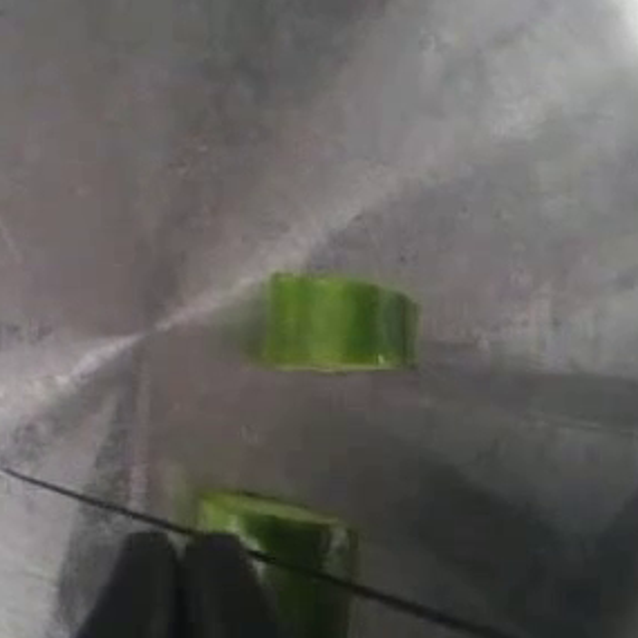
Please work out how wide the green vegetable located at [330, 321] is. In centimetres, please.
Around 1.5 cm.
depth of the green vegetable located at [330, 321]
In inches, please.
Around 7.0 in.
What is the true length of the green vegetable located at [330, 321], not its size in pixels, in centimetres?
Around 2.5 cm.
